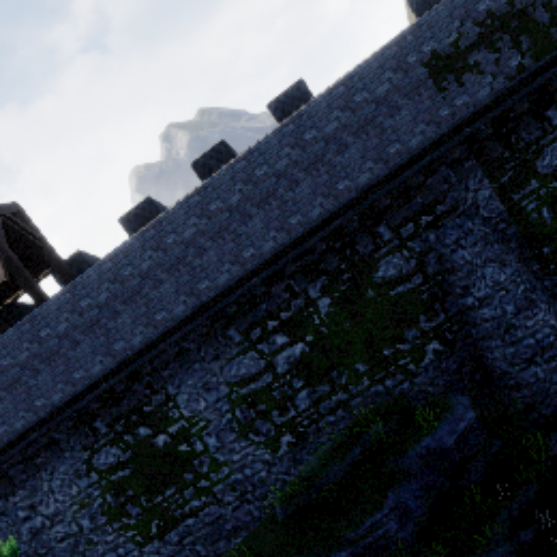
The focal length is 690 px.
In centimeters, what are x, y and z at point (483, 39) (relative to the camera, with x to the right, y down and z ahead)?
(486, -552, 1754)

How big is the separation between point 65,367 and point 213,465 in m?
5.21

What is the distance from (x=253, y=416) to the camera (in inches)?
778

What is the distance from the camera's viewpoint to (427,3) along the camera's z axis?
70.7 feet

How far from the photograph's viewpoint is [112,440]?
2011 centimetres

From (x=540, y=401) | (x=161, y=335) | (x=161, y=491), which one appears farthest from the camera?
(x=161, y=491)

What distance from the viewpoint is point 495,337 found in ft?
58.9

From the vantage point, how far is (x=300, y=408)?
19650 mm

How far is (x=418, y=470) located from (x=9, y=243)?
577 inches

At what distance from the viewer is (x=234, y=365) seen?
19564 millimetres

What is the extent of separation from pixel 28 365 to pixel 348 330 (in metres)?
9.16

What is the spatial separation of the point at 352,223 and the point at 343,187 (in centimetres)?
97

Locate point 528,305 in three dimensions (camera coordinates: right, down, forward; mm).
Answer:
(6349, 806, 17698)

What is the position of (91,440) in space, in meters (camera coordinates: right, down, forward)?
(-5.70, 4.98, 20.14)

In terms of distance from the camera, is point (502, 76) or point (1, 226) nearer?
point (502, 76)

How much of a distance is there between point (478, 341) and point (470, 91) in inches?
249

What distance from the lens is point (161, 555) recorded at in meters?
20.6

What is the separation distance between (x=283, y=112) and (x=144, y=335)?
8.29m

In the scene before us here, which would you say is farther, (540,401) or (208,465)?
(208,465)

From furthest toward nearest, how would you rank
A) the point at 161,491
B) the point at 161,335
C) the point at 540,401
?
the point at 161,491
the point at 161,335
the point at 540,401

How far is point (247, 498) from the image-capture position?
794 inches

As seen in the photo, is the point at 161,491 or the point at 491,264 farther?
the point at 161,491

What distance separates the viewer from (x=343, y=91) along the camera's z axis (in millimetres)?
17874
